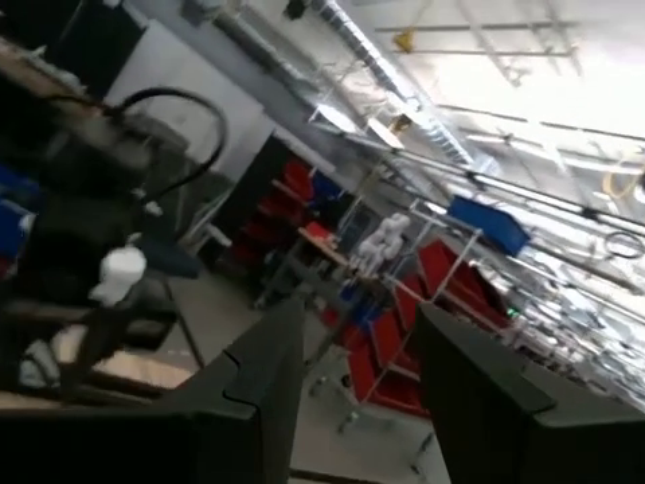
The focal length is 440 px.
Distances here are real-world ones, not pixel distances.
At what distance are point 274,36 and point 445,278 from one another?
3566 millimetres

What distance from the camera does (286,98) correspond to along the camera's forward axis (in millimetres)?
5304

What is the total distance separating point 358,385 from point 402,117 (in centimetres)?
335.6

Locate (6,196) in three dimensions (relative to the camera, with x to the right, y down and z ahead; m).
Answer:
(-1.261, -0.179, 1.710)

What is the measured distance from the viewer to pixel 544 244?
4.595 meters

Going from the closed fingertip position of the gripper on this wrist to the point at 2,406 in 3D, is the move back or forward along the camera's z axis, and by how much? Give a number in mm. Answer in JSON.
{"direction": "forward", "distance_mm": 446}

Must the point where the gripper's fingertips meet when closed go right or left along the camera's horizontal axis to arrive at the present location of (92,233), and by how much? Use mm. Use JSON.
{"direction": "left", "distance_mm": 173}

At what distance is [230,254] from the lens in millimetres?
4810

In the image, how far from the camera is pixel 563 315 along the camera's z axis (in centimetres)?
451.1

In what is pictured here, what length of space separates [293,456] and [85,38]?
12.027ft

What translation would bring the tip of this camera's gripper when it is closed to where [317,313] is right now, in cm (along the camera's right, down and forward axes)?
(-5.5, 66.4, 401.8)

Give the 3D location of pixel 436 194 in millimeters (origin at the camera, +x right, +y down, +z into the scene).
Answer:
(1381, -580, 5291)

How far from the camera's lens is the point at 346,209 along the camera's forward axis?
204.21 inches

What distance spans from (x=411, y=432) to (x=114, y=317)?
13.322ft

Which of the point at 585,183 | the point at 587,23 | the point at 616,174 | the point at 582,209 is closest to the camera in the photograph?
the point at 587,23

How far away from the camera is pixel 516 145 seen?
15.060 feet

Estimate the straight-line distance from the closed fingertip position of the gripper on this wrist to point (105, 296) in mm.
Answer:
277

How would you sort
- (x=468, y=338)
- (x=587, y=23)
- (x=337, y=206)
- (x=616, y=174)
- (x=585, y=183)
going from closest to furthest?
(x=468, y=338)
(x=587, y=23)
(x=616, y=174)
(x=585, y=183)
(x=337, y=206)

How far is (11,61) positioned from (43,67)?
0.712 ft

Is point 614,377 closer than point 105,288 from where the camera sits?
No

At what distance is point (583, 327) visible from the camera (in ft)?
14.789

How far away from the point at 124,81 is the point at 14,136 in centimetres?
154.4

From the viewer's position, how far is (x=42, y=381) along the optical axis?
608 millimetres

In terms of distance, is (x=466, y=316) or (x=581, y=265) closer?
(x=466, y=316)

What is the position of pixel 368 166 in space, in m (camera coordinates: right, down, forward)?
(0.598, -0.979, 5.615)

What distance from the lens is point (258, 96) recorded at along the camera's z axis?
517.0cm

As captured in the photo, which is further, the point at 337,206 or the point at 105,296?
the point at 337,206
